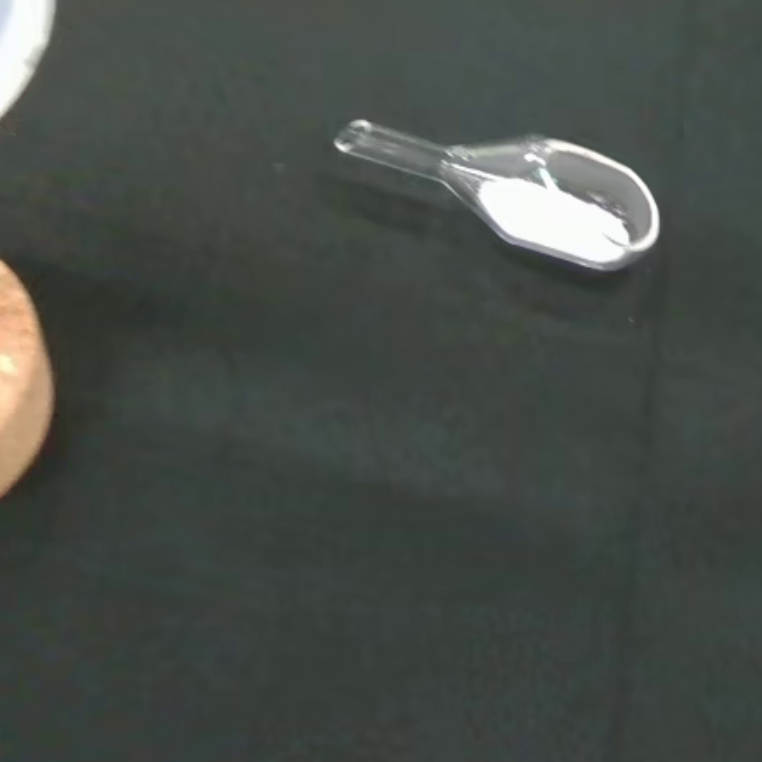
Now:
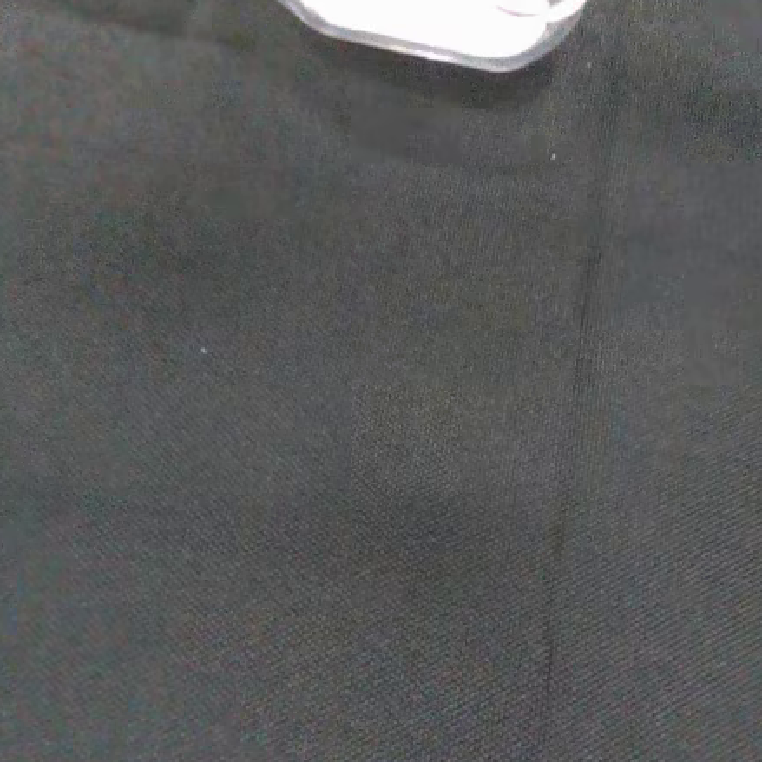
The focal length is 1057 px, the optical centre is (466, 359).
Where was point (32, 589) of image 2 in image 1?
[371, 528]
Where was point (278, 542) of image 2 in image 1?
[492, 515]
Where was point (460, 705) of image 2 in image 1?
[588, 603]
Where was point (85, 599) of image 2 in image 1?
[398, 535]
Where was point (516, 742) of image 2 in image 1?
[616, 623]
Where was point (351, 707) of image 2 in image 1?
[533, 599]
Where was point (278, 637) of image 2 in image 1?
[495, 562]
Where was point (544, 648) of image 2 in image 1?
[629, 579]
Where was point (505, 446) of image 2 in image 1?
[607, 475]
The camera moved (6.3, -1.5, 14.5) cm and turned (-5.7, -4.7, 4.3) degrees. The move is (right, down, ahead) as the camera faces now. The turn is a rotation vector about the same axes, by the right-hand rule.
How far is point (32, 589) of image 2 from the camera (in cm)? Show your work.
Match in image 1: (371, 528)
Lens distortion: small
Corrected for the turn = (371, 528) rotated by (5.7, 4.7, -4.3) degrees = (467, 424)
Parallax in x = 467 - 32 = 435 px
Pixels from centre = 467 - 466 = 1 px
Depth = (focal length · move right - pixels from centre · move ahead) / parallax = (1057 · 6.3 - 1 · 14.5) / 435 = (6659.1 - 14.5) / 435 = 6644.6 / 435 = 15.3 cm
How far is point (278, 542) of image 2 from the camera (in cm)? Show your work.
Match in image 1: (492, 515)
Lens distortion: small
Corrected for the turn = (492, 515) rotated by (5.7, 4.7, -4.3) degrees = (586, 404)
Parallax in x = 586 - 278 = 308 px
Pixels from centre = 586 - 466 = 120 px
Depth = (focal length · move right - pixels from centre · move ahead) / parallax = (1057 · 6.3 - 120 · 14.5) / 308 = (6659.1 - 1740) / 308 = 4919.1 / 308 = 16.0 cm
